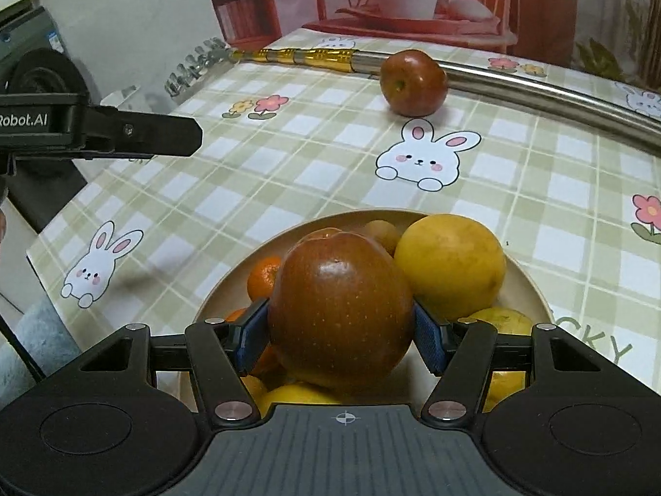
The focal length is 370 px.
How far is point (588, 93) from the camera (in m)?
0.392
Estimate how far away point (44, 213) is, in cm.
106.1
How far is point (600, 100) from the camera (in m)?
0.321
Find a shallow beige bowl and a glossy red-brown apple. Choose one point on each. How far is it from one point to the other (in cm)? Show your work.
Shallow beige bowl: at (528, 282), depth ≈ 20.0 cm
Glossy red-brown apple: at (341, 310), depth ≈ 11.5 cm
Gap in the image plane ≈ 11.4 cm
Depth gap = 20.0 - 11.5 = 8.5 cm
Total distance = √(gap in the image plane² + depth gap²) = √(11.4² + 8.5²) = 14.2 cm
